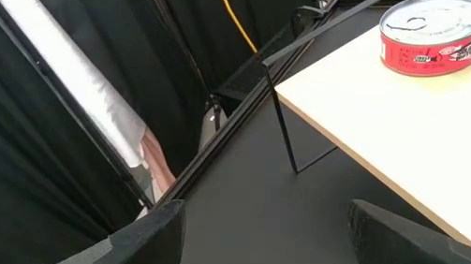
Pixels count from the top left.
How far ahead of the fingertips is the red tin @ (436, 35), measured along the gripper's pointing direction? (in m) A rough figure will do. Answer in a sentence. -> The approach depth from the fingertips to the red tin @ (436, 35) is about 0.18 m.
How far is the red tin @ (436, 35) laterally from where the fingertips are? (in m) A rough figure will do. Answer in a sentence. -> The lateral offset of the red tin @ (436, 35) from the gripper fingertips is 0.16 m right.
